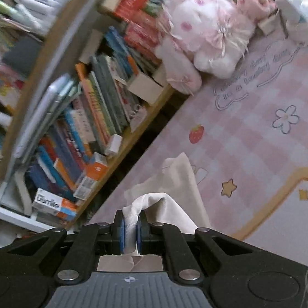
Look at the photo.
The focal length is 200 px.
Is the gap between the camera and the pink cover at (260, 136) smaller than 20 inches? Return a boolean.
True

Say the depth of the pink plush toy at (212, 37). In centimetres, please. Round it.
32 centimetres.

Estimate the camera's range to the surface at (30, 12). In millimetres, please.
277 millimetres.

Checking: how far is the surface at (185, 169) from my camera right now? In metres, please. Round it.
0.35 metres.

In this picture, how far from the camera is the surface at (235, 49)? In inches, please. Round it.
12 inches.

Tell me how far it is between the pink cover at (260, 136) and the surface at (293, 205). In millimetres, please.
110 millimetres.

